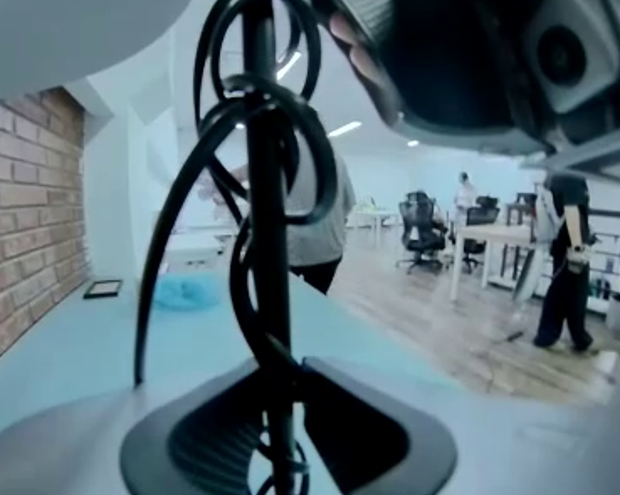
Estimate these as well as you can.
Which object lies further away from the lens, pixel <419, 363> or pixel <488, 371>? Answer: Pixel <488, 371>
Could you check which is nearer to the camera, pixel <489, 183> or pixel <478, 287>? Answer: Pixel <478, 287>
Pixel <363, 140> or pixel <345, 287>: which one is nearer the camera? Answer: Pixel <345, 287>
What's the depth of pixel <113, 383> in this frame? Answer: Approx. 0.32 m
